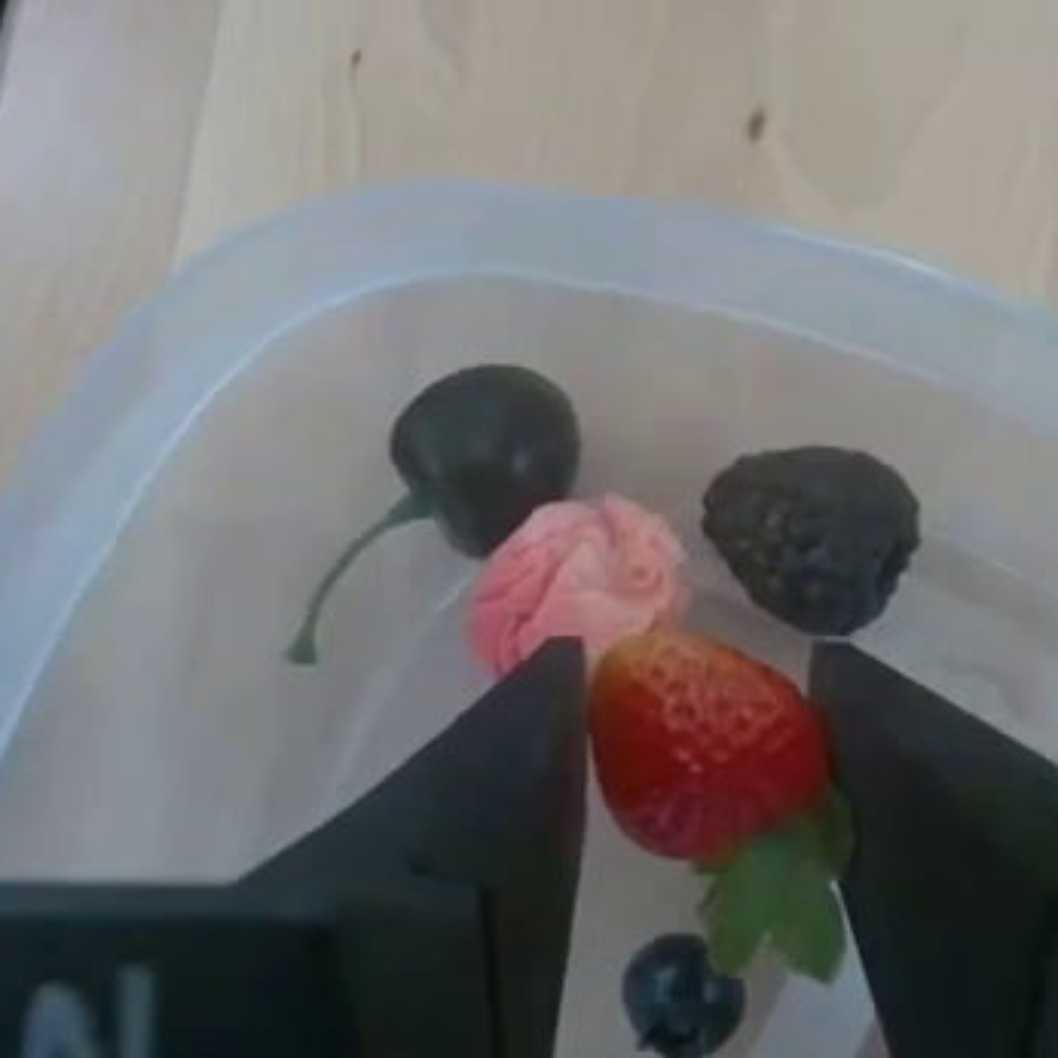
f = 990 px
The depth of the dark blackberry located at (x=805, y=509) is 11.8 centimetres.
Width-wise, the dark blackberry located at (x=805, y=509) comes in at 2.4 centimetres.
Out of the stem located at (x=304, y=643) and the red berry located at (x=710, y=753), the one further from the camera is the stem.
